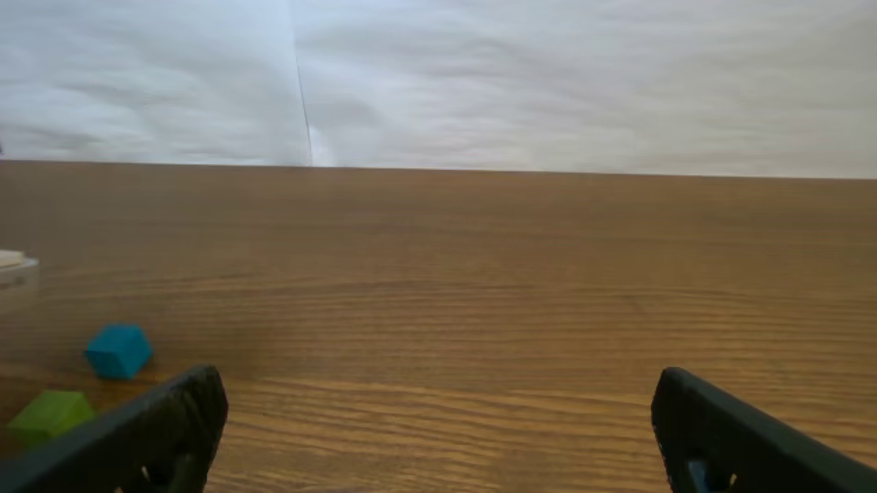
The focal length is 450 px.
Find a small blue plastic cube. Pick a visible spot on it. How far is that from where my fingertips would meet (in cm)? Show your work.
Where the fingertips would meet: pixel (437, 389), depth ≈ 9.9 cm
Small blue plastic cube: pixel (119, 351), depth ≈ 31.2 cm
Forward = object depth - fingertip depth = 31.2 - 9.9 = 21.3 cm
Right of the fingertips ≈ -22.2 cm
Down from the fingertips ≈ 4.0 cm
Total distance = sqrt(forward^2 + right^2 + down^2) = sqrt(21.3^2 + (-22.2)^2 + 4.0^2) = 31.0 cm
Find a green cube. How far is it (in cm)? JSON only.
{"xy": [59, 410], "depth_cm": 26.4}
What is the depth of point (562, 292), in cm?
40.6
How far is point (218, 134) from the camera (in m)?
0.638
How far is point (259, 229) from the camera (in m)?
0.500
